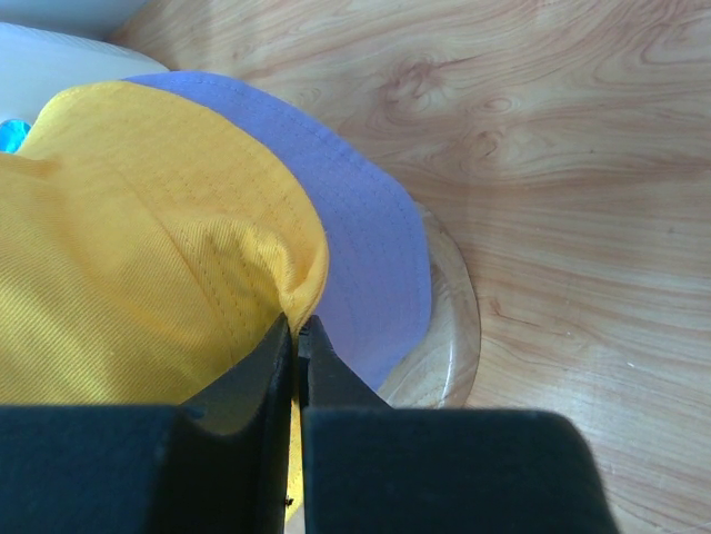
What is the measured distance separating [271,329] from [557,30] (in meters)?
0.171

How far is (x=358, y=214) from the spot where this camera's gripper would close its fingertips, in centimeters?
4.1

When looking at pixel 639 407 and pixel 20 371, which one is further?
pixel 639 407

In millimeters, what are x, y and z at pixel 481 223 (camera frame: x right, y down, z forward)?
(60, -21, 233)

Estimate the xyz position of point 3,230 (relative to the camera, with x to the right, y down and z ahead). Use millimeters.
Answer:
(-89, -9, 113)

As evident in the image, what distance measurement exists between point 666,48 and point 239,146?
15.3 centimetres

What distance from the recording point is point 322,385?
3.49 inches

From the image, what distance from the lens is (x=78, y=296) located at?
0.362 feet

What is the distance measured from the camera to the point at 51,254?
114 mm

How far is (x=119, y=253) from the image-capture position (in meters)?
0.120

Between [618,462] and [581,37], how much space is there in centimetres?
16.9

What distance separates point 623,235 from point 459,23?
0.124 meters

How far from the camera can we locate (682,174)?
0.571 feet

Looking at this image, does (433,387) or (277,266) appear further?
(433,387)

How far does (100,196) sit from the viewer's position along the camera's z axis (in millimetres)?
129

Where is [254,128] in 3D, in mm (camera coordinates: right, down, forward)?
(-32, -45, 151)

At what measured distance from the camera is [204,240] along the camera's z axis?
4.94 inches

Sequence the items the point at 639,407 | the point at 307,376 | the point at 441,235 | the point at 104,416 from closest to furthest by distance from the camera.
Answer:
the point at 104,416
the point at 307,376
the point at 639,407
the point at 441,235

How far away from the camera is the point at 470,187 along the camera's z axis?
236mm

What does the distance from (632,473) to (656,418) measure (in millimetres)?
25

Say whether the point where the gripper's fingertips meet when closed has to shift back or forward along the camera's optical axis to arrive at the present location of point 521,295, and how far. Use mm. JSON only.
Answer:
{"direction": "forward", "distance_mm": 73}

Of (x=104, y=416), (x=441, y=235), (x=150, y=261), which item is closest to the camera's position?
(x=104, y=416)

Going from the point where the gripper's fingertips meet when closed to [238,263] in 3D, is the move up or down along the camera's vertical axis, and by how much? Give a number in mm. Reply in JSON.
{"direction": "up", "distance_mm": 20}

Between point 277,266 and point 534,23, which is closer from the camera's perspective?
point 277,266

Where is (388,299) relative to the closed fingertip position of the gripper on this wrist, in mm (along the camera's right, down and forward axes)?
(28, -7, 19)

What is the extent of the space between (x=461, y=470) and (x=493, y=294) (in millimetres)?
208

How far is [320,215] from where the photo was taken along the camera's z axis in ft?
0.482
